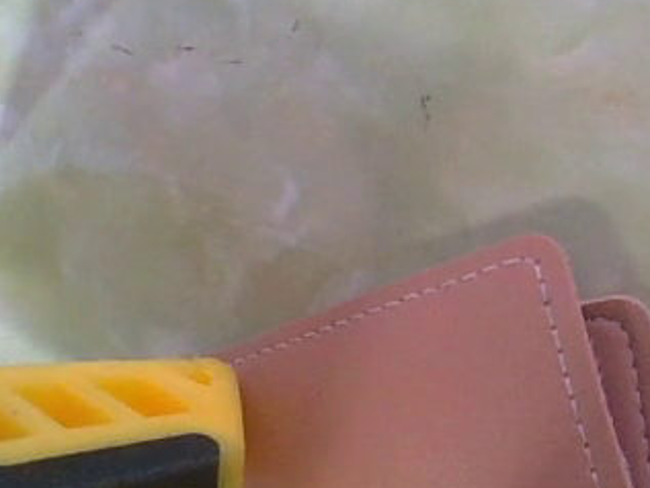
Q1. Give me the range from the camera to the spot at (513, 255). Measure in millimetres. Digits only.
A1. 104

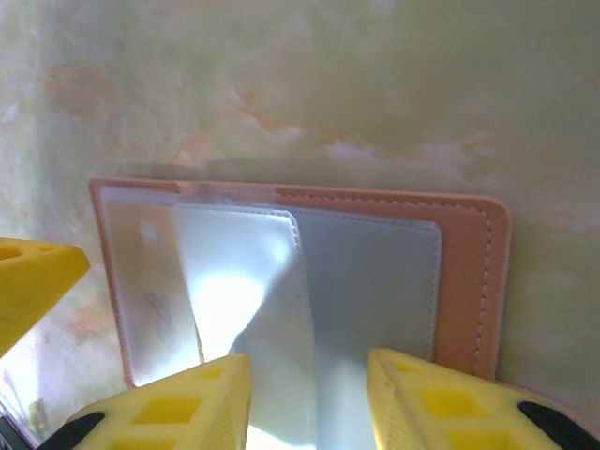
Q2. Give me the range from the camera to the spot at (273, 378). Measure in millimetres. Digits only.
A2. 117

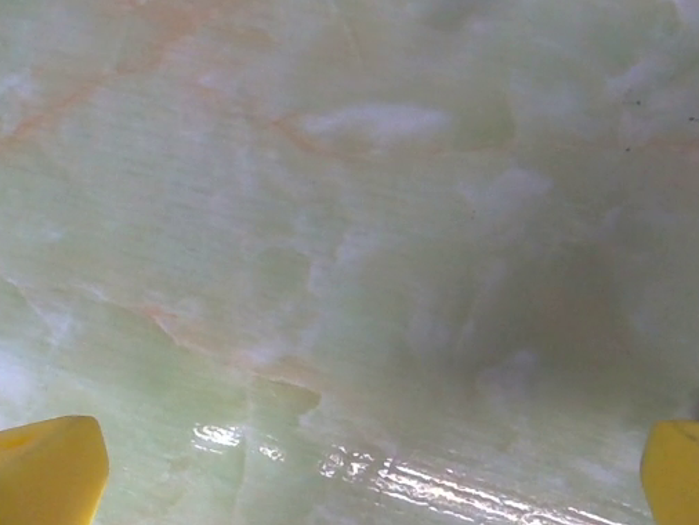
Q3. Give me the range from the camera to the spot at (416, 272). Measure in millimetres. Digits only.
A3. 117

